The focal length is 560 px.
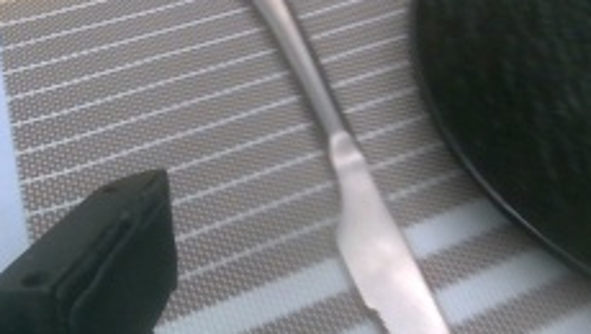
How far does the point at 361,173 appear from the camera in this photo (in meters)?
0.190

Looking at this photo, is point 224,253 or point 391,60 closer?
point 224,253

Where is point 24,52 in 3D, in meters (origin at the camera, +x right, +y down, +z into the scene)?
(-0.103, -0.044, 0.220)

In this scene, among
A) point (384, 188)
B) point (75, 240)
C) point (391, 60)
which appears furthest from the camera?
point (391, 60)

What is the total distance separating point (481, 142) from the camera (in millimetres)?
173

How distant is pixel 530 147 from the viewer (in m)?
0.178

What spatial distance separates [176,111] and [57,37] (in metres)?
0.061

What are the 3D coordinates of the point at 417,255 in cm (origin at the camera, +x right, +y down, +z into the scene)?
(3.9, 2.8, 17.6)

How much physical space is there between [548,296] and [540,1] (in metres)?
0.119

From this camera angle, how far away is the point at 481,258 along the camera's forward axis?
6.87 inches

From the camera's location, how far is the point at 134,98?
0.685 feet

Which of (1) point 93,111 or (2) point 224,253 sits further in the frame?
(1) point 93,111

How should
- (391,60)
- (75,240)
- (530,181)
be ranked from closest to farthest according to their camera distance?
(75,240) → (530,181) → (391,60)

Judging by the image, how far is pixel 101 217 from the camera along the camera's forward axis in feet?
0.274

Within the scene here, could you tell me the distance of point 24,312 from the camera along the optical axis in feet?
0.216

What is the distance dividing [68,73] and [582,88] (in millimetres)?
191

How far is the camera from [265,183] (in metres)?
0.190

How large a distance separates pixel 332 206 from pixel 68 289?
12.4 centimetres

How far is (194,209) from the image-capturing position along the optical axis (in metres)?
0.186

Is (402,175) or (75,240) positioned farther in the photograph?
(402,175)

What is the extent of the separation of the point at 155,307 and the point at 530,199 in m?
0.117

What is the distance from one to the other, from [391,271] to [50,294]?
0.123 meters

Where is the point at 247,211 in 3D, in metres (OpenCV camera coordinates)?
(-0.015, 0.015, 0.185)
